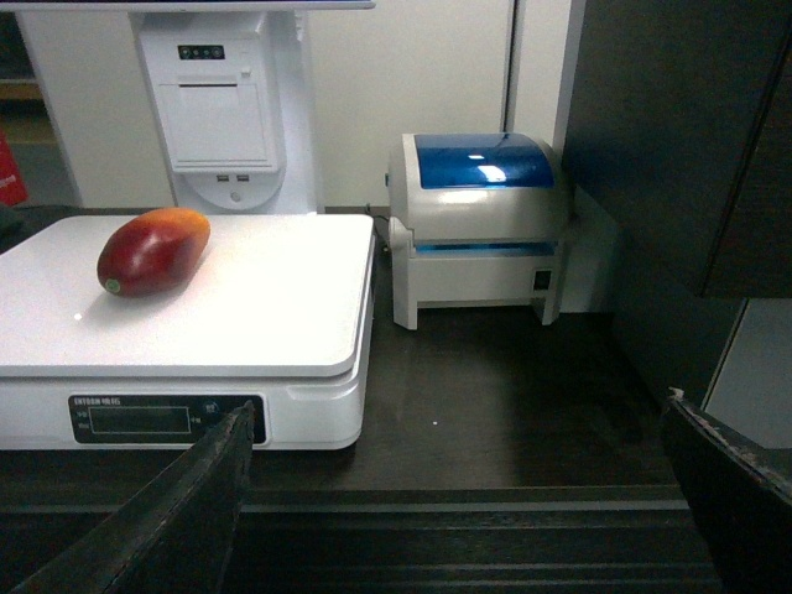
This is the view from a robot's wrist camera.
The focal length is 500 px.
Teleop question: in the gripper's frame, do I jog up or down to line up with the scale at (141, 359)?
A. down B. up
A

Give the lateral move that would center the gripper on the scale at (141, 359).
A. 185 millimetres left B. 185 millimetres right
A

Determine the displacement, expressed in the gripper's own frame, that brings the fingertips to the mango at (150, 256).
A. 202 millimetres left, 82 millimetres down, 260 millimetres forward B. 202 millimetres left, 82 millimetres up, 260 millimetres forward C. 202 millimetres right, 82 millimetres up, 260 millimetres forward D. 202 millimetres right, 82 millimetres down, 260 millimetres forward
A

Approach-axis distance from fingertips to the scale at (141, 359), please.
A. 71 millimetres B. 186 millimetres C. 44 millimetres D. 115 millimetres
B

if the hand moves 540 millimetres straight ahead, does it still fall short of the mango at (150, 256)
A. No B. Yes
A

